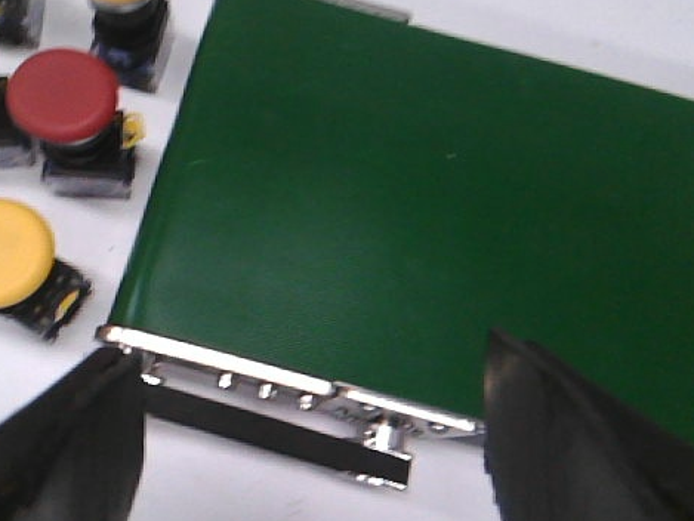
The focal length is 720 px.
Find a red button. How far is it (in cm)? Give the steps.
Location: (61, 92)
Edge pixels: (6, 96), (117, 96)
Span in the image = 117 − 6 = 111 px
True span ≈ 3.8 cm
Distance = focal length × true span ÷ span in the image = 720 × 3.8 ÷ 111 = 24.6 cm
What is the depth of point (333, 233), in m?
0.26
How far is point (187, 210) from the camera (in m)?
0.26
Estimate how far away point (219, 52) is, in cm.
27.9
